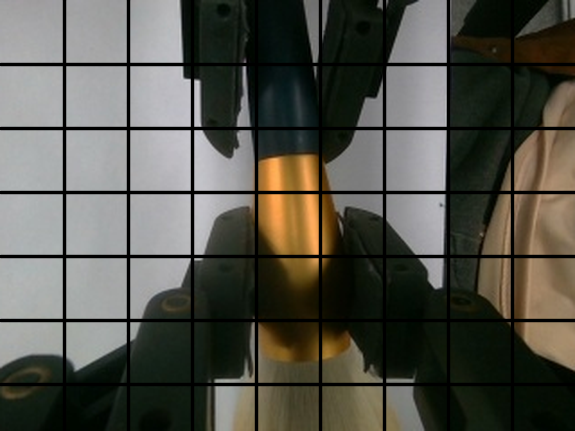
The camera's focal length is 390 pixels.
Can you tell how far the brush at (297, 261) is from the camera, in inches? 3.0
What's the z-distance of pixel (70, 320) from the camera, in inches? 6.0
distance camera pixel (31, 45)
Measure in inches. 6.5
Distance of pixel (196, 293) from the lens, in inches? 2.6
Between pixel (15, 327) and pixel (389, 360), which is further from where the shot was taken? pixel (15, 327)
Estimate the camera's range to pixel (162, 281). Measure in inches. 6.4
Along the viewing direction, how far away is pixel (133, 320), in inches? 6.2
